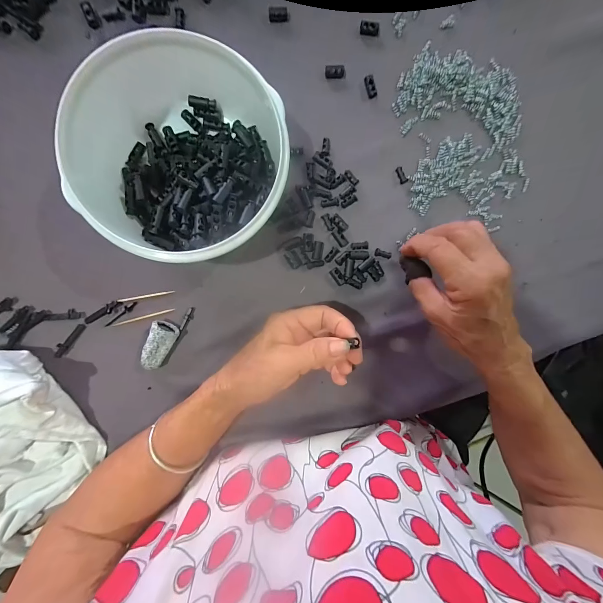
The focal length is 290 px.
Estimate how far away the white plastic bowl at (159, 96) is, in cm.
24.8
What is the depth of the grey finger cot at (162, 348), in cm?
28.3
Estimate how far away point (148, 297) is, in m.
0.284
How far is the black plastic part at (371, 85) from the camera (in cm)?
29.0
